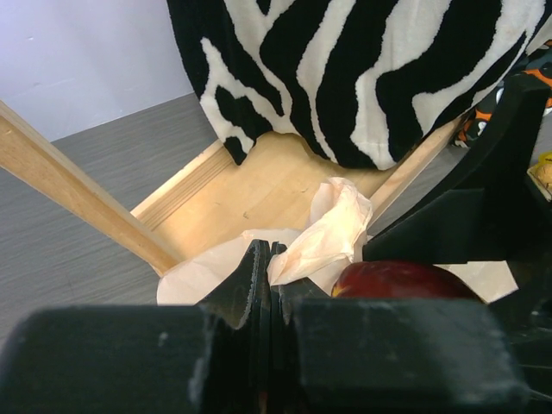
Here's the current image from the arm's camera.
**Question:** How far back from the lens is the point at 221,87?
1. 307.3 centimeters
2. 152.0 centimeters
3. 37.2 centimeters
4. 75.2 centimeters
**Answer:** 3. 37.2 centimeters

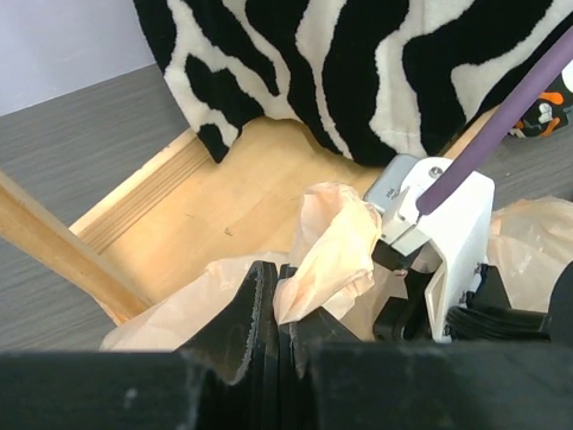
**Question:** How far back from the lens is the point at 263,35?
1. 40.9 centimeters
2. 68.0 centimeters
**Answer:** 1. 40.9 centimeters

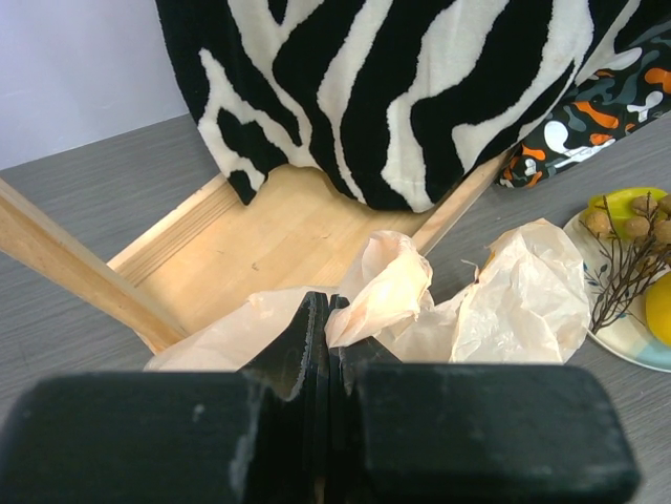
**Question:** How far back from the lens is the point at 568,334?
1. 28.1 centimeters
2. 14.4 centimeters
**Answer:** 1. 28.1 centimeters

